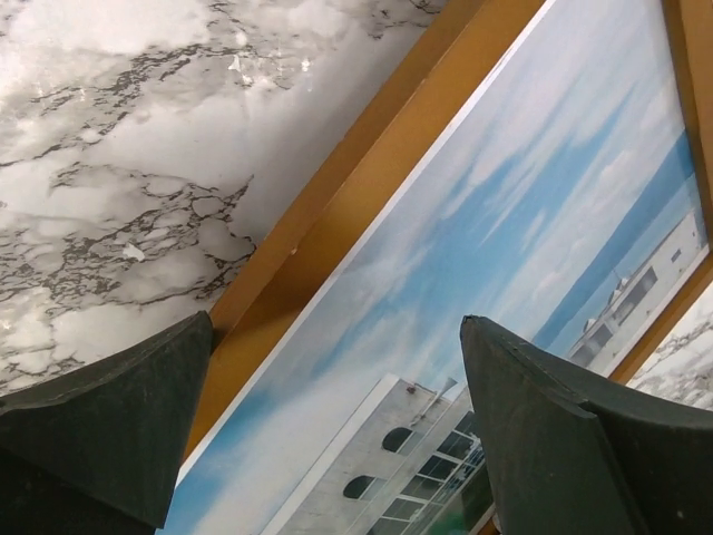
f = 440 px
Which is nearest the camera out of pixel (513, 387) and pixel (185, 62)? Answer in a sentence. Looking at pixel (513, 387) and pixel (185, 62), what sits nearer the lens is pixel (513, 387).
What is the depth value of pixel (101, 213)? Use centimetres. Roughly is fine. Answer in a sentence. From the viewpoint of this photo, pixel (101, 213) is 17 cm away.
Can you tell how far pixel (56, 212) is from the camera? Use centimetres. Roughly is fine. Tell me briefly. By my estimate, pixel (56, 212) is 16 cm from the camera.
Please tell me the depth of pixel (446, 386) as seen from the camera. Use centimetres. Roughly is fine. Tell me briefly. Pixel (446, 386) is at a depth of 26 cm.
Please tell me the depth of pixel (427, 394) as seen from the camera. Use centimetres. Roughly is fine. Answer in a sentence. From the viewpoint of this photo, pixel (427, 394) is 26 cm away.
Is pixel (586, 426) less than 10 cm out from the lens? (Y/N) Y
